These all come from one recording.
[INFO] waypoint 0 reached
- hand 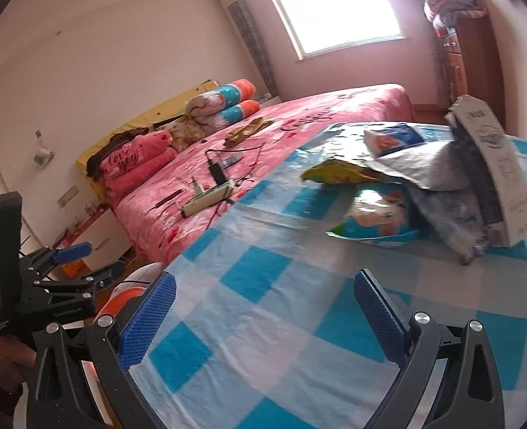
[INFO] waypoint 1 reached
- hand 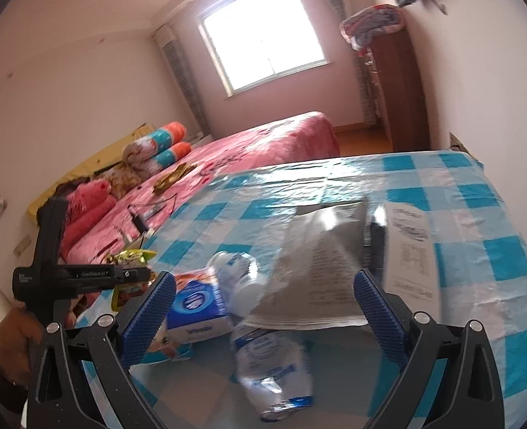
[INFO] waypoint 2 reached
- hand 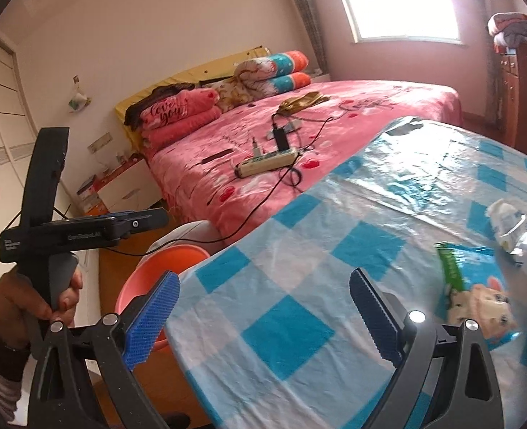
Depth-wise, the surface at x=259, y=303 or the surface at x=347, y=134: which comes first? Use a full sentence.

Of the surface at x=259, y=303 and the surface at x=347, y=134, the one in front from the camera's view is the surface at x=259, y=303.

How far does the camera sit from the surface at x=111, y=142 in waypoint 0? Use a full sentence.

Relative to the camera, the surface at x=111, y=142 in waypoint 0 sits at a depth of 1599 mm.

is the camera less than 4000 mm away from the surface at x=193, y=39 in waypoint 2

yes

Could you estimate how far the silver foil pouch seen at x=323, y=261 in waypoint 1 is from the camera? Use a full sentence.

The distance between the lens and the silver foil pouch seen at x=323, y=261 in waypoint 1 is 159 mm.

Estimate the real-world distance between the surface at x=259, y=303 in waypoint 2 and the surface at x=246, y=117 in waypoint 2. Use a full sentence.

The vector from the surface at x=259, y=303 in waypoint 2 to the surface at x=246, y=117 in waypoint 2 has a length of 1400 mm.

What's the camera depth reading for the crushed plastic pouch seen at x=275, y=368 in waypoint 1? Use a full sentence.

From where the picture was taken, the crushed plastic pouch seen at x=275, y=368 in waypoint 1 is about 129 mm away.

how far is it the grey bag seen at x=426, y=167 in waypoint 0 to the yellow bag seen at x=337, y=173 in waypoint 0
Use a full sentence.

The direct distance between the grey bag seen at x=426, y=167 in waypoint 0 and the yellow bag seen at x=337, y=173 in waypoint 0 works out to 106 mm.

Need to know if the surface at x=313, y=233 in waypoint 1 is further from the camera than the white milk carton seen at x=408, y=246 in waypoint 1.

yes

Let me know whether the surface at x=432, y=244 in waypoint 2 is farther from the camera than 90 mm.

yes

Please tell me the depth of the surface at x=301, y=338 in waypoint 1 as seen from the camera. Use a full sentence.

The camera is separated from the surface at x=301, y=338 in waypoint 1 by 163 mm.

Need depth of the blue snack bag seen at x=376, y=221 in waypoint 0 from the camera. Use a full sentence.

The blue snack bag seen at x=376, y=221 in waypoint 0 appears at a camera distance of 160 mm.

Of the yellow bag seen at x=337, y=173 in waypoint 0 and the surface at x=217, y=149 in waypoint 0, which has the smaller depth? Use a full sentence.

The nearer to the camera, of the yellow bag seen at x=337, y=173 in waypoint 0 and the surface at x=217, y=149 in waypoint 0, is the yellow bag seen at x=337, y=173 in waypoint 0.

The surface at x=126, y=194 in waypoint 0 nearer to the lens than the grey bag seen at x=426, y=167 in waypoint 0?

no

